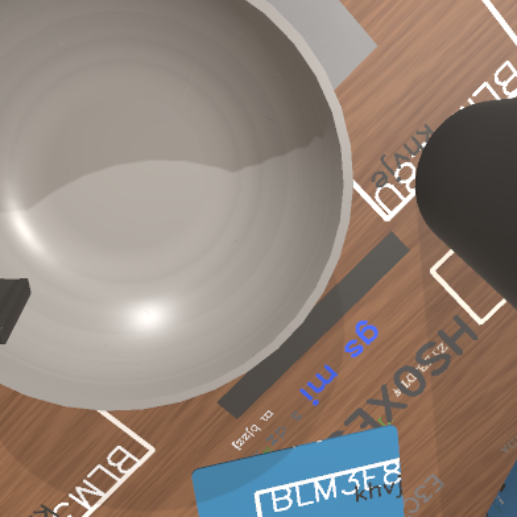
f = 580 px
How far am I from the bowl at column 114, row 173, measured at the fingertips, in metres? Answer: approx. 0.096m
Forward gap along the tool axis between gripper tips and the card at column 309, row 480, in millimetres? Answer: approx. 56mm
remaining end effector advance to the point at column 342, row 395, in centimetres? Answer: approx. 7.0cm
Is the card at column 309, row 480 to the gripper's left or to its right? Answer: right
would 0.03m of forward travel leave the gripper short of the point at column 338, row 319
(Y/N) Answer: Y
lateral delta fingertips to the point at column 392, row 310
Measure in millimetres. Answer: right: 50mm
